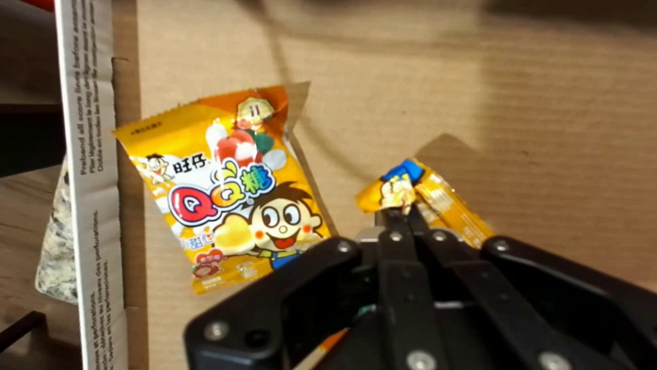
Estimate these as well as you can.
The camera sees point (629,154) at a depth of 9 in.
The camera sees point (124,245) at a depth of 9 in.
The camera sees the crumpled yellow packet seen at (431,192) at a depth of 6 in.
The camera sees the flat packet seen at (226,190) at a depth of 8 in.
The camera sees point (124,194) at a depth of 9 in.
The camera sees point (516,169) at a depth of 9 in.
